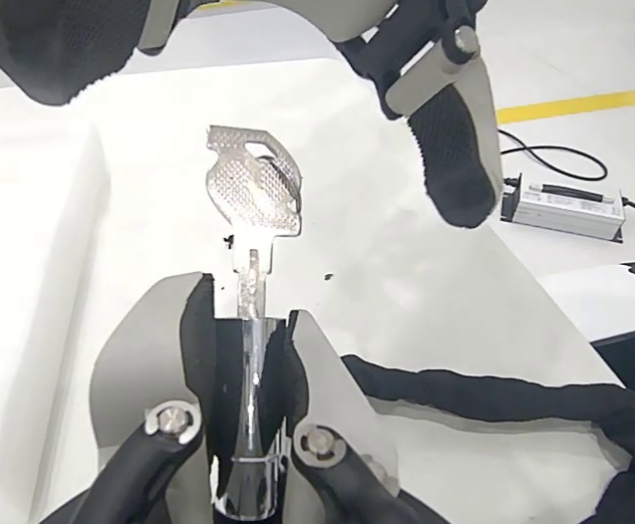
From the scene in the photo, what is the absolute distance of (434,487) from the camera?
0.212 metres

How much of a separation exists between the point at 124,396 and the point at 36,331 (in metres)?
0.172

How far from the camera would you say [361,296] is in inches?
11.96

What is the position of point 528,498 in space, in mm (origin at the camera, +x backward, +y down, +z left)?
(-212, 104, -93)

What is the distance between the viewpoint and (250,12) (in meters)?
2.650

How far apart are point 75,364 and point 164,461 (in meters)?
0.208

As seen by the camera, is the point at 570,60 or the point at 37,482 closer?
the point at 37,482

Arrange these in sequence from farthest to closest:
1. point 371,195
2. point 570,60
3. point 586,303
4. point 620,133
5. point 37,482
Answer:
point 570,60, point 620,133, point 586,303, point 371,195, point 37,482

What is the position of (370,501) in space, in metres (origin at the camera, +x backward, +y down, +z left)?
(-0.074, 0.038, -0.009)

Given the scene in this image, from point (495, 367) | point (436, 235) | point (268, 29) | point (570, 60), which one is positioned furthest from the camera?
point (268, 29)

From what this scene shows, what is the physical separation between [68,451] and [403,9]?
0.224 metres

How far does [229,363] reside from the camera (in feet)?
0.346

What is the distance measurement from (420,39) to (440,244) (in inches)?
8.41

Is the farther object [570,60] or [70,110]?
[570,60]

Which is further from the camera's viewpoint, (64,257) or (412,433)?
(64,257)

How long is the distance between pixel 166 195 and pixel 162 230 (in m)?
0.046

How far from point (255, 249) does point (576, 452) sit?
0.654ft

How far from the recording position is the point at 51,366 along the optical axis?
0.758ft

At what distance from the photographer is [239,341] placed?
10.6 centimetres

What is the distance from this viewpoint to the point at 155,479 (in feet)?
0.231

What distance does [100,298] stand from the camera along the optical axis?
286 mm

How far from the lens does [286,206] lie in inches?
4.80

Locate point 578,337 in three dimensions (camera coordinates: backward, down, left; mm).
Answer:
(-290, 44, -149)
